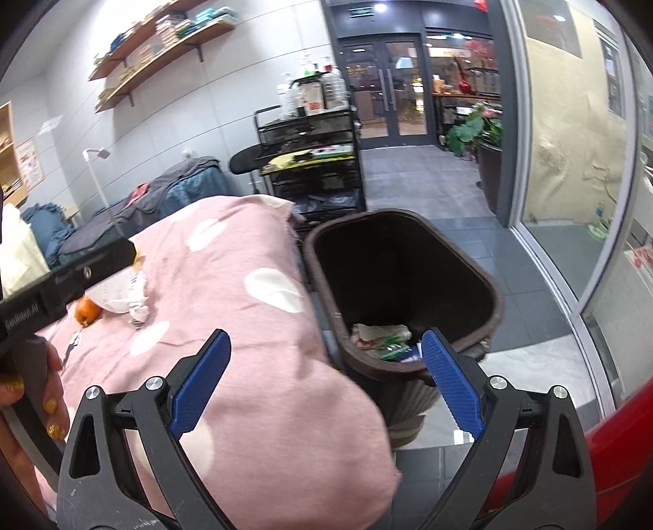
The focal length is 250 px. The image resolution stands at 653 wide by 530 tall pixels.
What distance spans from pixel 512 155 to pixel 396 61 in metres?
3.254

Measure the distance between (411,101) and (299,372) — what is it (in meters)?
4.477

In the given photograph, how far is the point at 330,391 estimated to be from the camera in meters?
0.171

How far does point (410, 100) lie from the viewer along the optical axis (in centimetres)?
337.1

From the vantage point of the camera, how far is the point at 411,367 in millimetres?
208

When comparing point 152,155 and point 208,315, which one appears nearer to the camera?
point 208,315

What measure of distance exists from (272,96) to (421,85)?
343.0 centimetres

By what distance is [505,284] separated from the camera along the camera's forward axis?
101.6 cm

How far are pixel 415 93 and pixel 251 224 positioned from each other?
4.296 metres

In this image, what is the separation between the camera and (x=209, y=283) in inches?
10.43

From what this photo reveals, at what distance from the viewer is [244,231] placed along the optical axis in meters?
0.355

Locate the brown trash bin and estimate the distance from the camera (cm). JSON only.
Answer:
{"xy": [400, 285], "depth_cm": 52.0}

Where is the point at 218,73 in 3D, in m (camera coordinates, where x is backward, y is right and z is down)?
(-1.020, -0.613, -1.082)

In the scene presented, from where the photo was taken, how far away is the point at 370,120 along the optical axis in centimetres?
373.6

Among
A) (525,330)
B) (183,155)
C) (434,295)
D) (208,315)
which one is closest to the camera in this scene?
(208,315)

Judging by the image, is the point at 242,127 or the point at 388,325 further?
the point at 242,127

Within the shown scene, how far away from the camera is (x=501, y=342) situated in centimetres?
79.7

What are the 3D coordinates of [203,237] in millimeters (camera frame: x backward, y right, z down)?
(-360, -193, -43)
